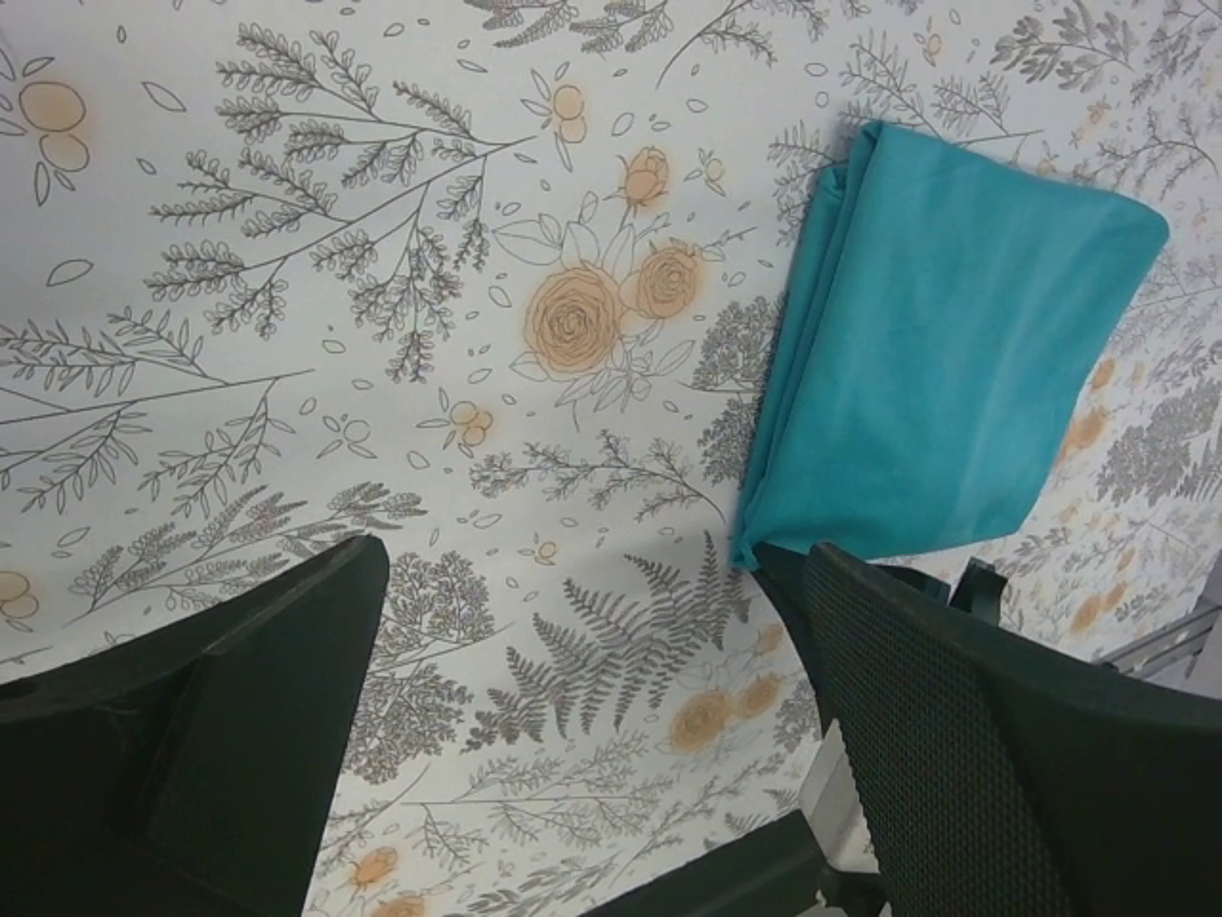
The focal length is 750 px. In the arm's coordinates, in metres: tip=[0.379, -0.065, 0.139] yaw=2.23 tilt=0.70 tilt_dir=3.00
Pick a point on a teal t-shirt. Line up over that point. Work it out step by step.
Teal t-shirt: pixel (936, 363)
Where the gripper would land: (399, 388)
Offset right in the image: about 0.240 m
Offset up in the image: about -0.019 m, after correcting for the viewing angle (in raw pixels, the point is above the landing spot)
Image right, in the arm's axes = (cos(yaw), sin(yaw)) = (cos(2.23), sin(2.23)) = (-0.612, 0.790)
Image up, in the arm's axes = (-sin(yaw), cos(yaw)) = (-0.790, -0.612)
Move = offset right * image right + offset up * image up = 0.240 * (-0.612, 0.790) + (-0.019) * (-0.790, -0.612) = (-0.132, 0.201) m
Target = tip + move = (0.379, -0.065) + (-0.132, 0.201) = (0.247, 0.136) m
Length of the move = sqrt((-0.132)^2 + 0.201^2) = 0.240 m
Already lined up (within 0.02 m)? 0.240 >= 0.02, so no
